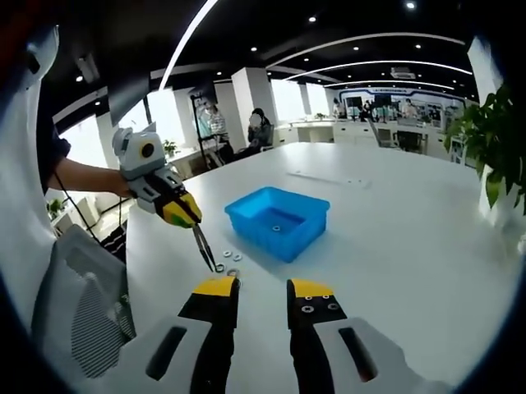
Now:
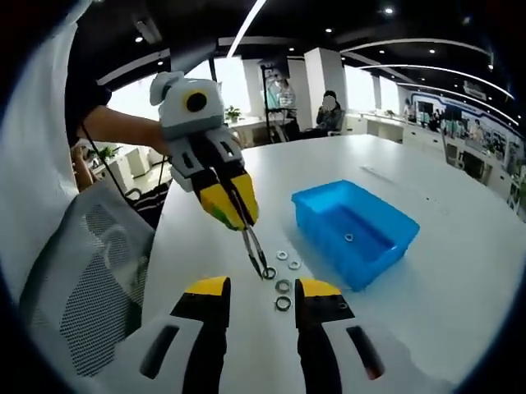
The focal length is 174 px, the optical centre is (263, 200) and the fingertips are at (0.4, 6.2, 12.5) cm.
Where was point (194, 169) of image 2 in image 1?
[154, 196]
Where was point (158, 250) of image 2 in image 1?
[132, 280]
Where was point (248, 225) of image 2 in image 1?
[196, 223]
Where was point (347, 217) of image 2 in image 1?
[274, 215]
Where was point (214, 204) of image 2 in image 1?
[173, 213]
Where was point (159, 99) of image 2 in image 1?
[120, 150]
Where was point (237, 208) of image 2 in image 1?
[188, 213]
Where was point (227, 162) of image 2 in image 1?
[174, 188]
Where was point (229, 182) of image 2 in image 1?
[179, 199]
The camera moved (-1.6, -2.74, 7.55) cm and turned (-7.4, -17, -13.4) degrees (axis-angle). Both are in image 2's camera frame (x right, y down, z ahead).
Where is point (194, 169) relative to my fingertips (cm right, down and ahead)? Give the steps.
Same point in image 1: (154, 196)
Lens distortion: too large to triangulate
Depth by eye ≈ 15.5 cm
Right of the camera ≈ -6.6 cm
Down from the camera ≈ -3.0 cm
Offset = (right, down, depth) − fingertips = (-6.6, -3.0, 15.5) − (0.4, 6.2, 12.5) = (-7.0, -9.2, 3.0) cm
Would closing now pinch that exact spot? no
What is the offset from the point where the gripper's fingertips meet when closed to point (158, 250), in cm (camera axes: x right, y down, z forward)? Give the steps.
Same point in image 1: (132, 280)
Lens distortion: too large to triangulate
Depth by eye ≈ 25.0 cm
Right of the camera ≈ -18.1 cm
Down from the camera ≈ 8.6 cm
Offset = (right, down, depth) − fingertips = (-18.1, 8.6, 25.0) − (0.4, 6.2, 12.5) = (-18.5, 2.4, 12.5) cm
Would closing now pinch that exact spot? no
